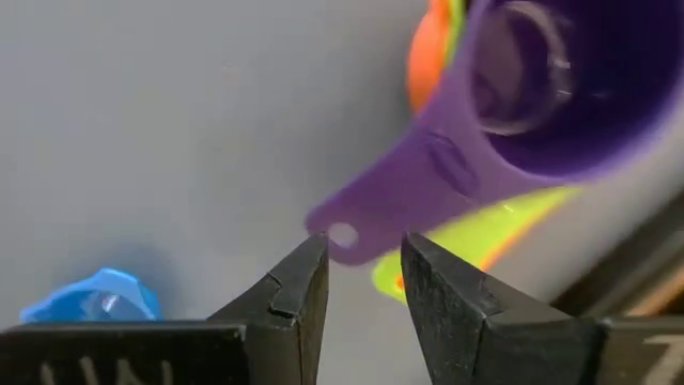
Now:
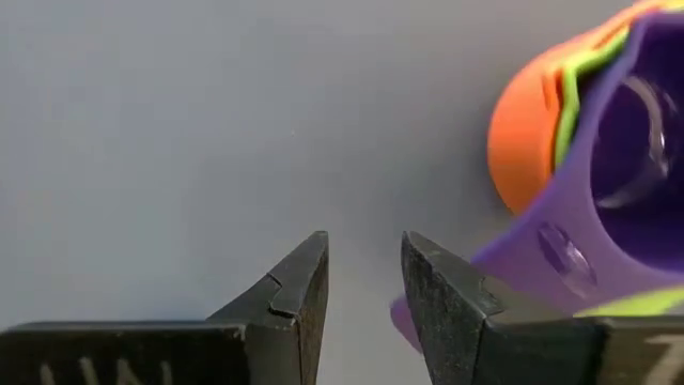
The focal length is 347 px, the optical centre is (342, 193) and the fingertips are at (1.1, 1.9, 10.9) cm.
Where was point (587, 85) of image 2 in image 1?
[470, 4]
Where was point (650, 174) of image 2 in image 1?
[553, 98]
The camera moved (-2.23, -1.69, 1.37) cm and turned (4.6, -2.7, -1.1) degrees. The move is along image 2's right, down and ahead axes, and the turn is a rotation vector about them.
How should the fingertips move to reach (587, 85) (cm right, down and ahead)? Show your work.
In image 1: (470, 4)
Lens distortion: small
Corrected for the turn = (470, 4) rotated by (-4.6, 2.7, 1.1) degrees = (487, 38)
Disparity in x = 487 - 587 = -100 px
Pixels from centre = 487 - 342 = 145 px
Depth = (focal length * move right - pixels from centre * move ahead) / disparity = (347 * (-2.23) - 145 * 1.37) / (-100) = (-773.81 - 198.65) / (-100) = -972.46 / (-100) = 9.7 cm
Right of the camera = (x - centre x) * depth / focal length = (587 - 342) * 9.7 / 347 = 6.8 cm
Down from the camera = (y - centre y) * depth / focal length = (85 - 193) * 9.7 / 347 = -3.0 cm
Offset = (right, down, depth) - fingertips = (6.8, -3.0, 9.7) - (1.1, 1.9, 10.9) = (5.7, -4.9, -1.2) cm
Is that point where the fingertips would close? no
